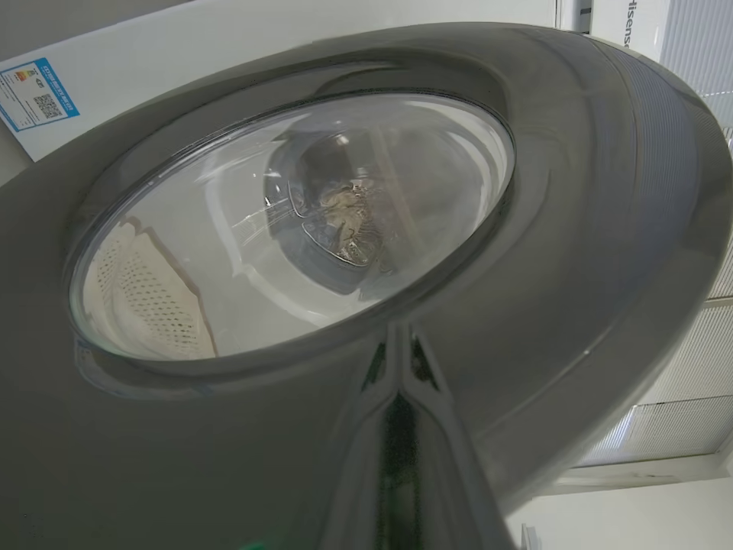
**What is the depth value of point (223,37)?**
398mm

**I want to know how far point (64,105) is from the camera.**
477mm

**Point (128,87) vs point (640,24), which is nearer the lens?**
point (640,24)

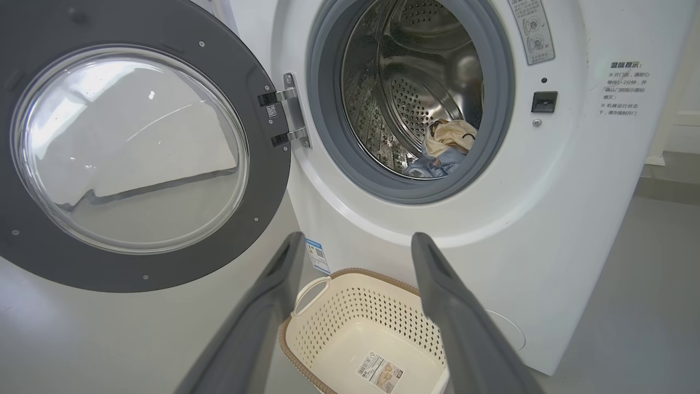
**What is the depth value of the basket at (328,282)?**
544mm

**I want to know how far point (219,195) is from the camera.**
450mm

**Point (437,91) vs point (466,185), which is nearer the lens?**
point (466,185)

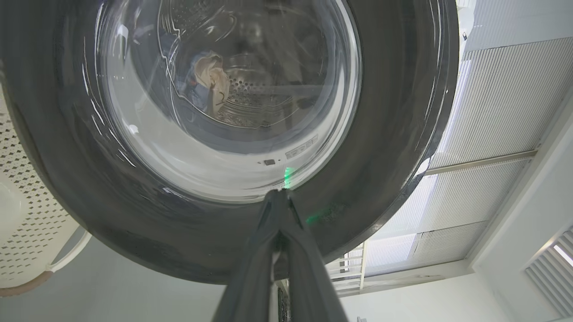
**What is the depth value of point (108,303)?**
501mm

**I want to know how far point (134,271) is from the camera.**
600mm

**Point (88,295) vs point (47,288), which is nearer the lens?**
point (47,288)

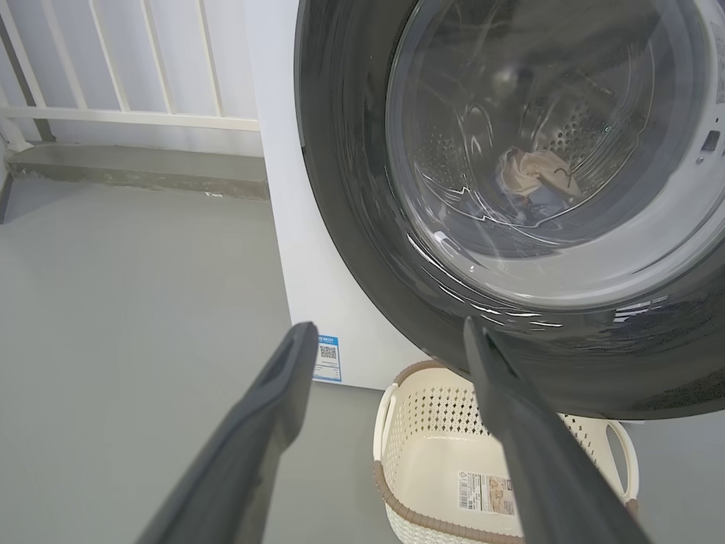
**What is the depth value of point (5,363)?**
721mm

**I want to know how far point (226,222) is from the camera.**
1126mm

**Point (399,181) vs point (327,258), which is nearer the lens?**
point (399,181)

